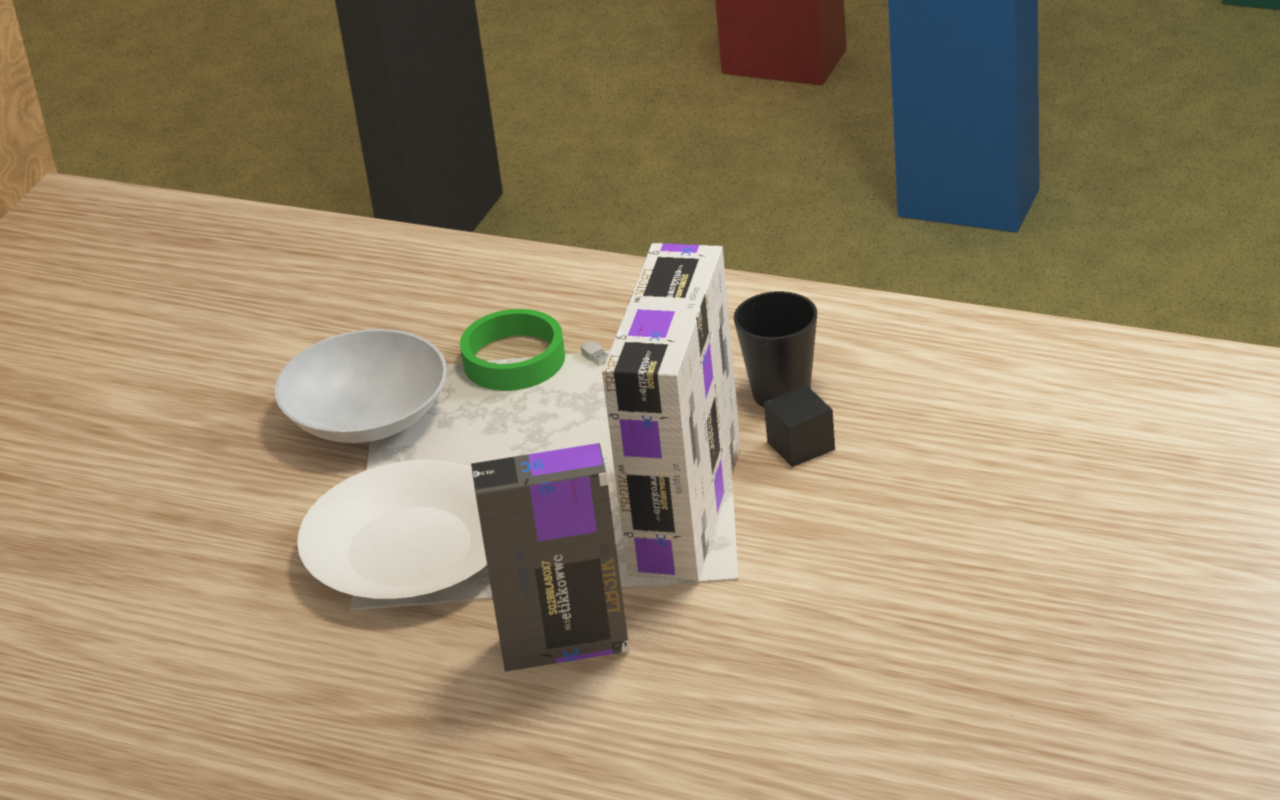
the spot at (363, 747) distance to camera: 2.02 m
measured distance the box located at (551, 556) to the USB stick located at (594, 352): 0.41 m
distance from camera to the USB stick located at (594, 352): 2.38 m
straight-line distance the spot at (1279, 251) to the spot at (547, 570): 2.25 m
